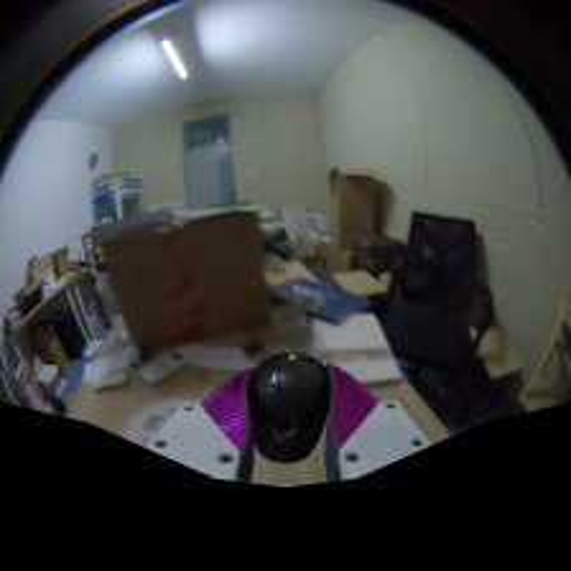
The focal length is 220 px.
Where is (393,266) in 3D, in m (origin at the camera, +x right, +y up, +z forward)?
(0.634, 0.109, 1.202)

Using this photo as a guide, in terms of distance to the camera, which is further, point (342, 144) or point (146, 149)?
point (146, 149)

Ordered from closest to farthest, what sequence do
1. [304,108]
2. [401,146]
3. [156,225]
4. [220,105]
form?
1. [156,225]
2. [401,146]
3. [220,105]
4. [304,108]

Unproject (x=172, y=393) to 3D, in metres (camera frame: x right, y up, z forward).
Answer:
(-0.241, -0.230, 0.385)

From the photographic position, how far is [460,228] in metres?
0.969

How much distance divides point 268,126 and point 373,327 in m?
3.779

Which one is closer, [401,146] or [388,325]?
[388,325]

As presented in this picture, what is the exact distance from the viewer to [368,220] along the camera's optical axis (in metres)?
2.026

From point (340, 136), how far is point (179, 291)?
3118 millimetres

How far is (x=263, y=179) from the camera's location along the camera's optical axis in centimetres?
340.5

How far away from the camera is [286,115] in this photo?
9.848 feet

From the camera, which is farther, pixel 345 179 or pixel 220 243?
pixel 345 179

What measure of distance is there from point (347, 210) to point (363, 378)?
1893 millimetres

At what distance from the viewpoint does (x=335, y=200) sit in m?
2.103

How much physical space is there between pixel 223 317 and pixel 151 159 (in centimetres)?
396.6

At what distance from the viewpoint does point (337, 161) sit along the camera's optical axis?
2867 mm

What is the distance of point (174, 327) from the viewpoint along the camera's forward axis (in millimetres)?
530

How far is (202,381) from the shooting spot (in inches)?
16.74

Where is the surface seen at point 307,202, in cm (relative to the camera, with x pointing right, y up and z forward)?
(36.5, 141.2, 364.5)

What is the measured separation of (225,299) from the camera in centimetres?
55.0

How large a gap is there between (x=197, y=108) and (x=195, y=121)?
11.05 inches

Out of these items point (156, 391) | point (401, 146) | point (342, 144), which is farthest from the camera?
point (342, 144)

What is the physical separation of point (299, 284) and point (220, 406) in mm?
707
